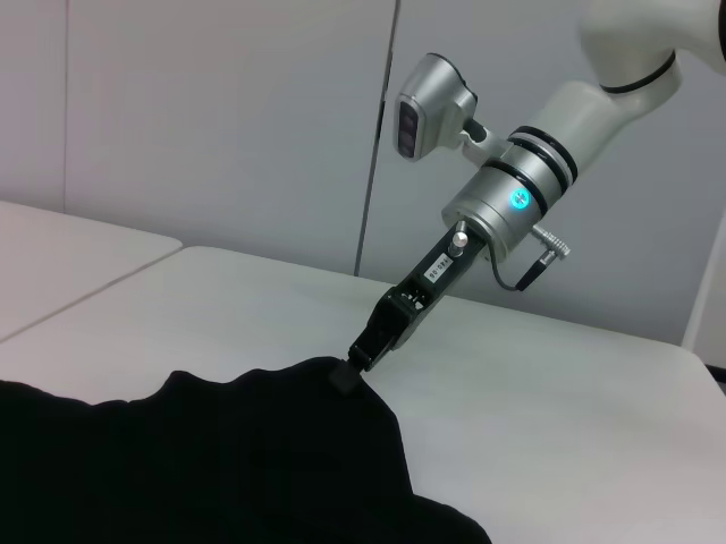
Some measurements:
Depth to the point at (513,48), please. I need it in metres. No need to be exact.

~0.71 metres.

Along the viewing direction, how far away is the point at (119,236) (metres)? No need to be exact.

~0.79 metres.

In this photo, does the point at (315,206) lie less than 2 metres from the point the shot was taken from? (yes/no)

Yes.

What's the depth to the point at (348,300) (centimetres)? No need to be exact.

~70 centimetres.

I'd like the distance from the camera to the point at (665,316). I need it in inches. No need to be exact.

~30 inches.

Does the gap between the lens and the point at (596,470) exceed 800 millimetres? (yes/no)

No.

